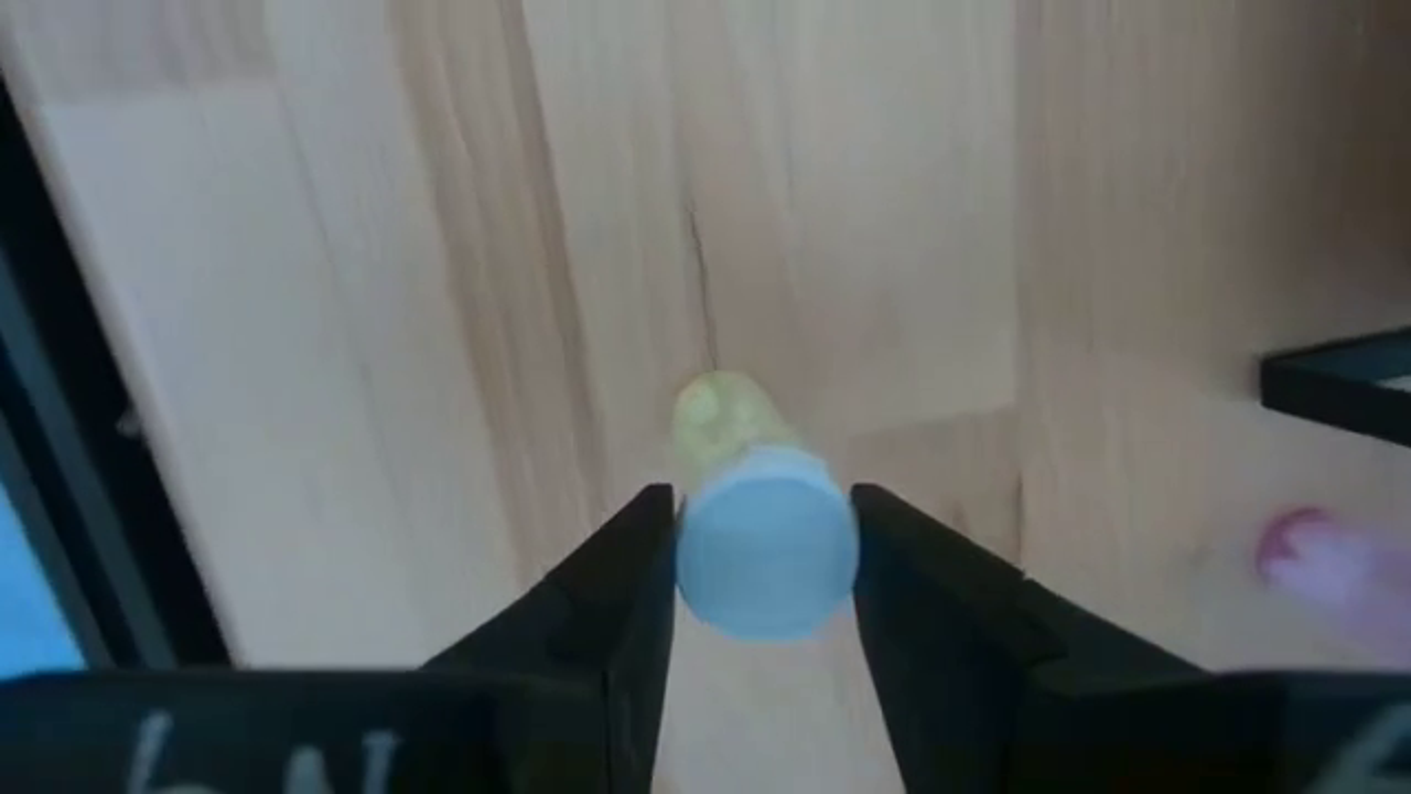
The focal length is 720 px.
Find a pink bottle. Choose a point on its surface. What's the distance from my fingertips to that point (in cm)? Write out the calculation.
Where the fingertips would meet: at (772, 521), depth: about 10.9 cm
Pink bottle: at (1330, 561), depth: about 16.8 cm
Forward = object depth - fingertip depth = 16.8 - 10.9 = 5.9 cm
Right of the fingertips: about 13.8 cm
Down from the fingertips: about 2.0 cm
Straight-line distance = sqrt(forward^2 + right^2 + down^2) = sqrt(5.9^2 + 13.8^2 + 2.0^2) = 15.1 cm
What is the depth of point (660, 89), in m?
0.138
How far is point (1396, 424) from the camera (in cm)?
13.4
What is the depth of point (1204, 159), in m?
0.149
